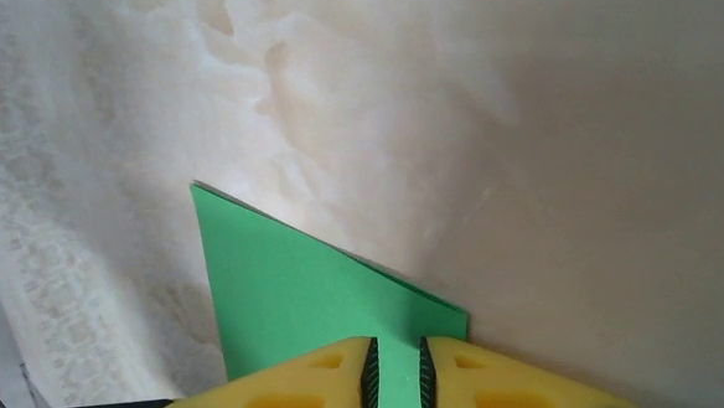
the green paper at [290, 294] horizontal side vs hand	left
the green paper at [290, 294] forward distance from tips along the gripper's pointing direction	3.2 centimeters
